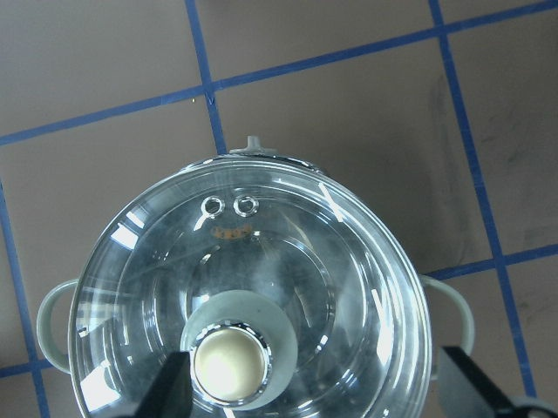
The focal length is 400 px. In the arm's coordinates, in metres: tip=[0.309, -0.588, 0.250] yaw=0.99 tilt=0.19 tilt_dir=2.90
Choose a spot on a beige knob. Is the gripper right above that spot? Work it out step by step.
Beige knob: at (229, 363)
Spot straight below the gripper: (310, 296)
Error right in the picture ≈ -0.042 m
Error up in the picture ≈ -0.016 m
Picture right, in the arm's axes = (cos(yaw), sin(yaw)) = (cos(0.99), sin(0.99)) = (0.549, 0.836)
Picture up, in the arm's axes = (-sin(yaw), cos(yaw)) = (-0.836, 0.549)
Move = error right × picture right + error up × picture up = -0.042 × (0.549, 0.836) + (-0.016) × (-0.836, 0.549) = (-0.010, -0.044) m
Goal = tip + move = (0.309, -0.588) + (-0.010, -0.044) = (0.299, -0.632) m
Distance to move = √((-0.010)² + (-0.044)²) = 0.045 m
Lined up (within 0.02 m)? 0.045 ≥ 0.02, so no
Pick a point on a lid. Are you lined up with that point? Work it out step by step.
Lid: at (250, 254)
Spot straight below the gripper: (310, 296)
Error right in the picture ≈ -0.049 m
Error up in the picture ≈ 0.036 m
Picture right, in the arm's axes = (cos(yaw), sin(yaw)) = (cos(0.99), sin(0.99)) = (0.549, 0.836)
Picture up, in the arm's axes = (-sin(yaw), cos(yaw)) = (-0.836, 0.549)
Move = error right × picture right + error up × picture up = -0.049 × (0.549, 0.836) + 0.036 × (-0.836, 0.549) = (-0.057, -0.021) m
Goal = tip + move = (0.309, -0.588) + (-0.057, -0.021) = (0.252, -0.609) m
Distance to move = √((-0.057)² + (-0.021)²) = 0.061 m
Lined up (within 0.02 m)? 0.061 ≥ 0.02, so no
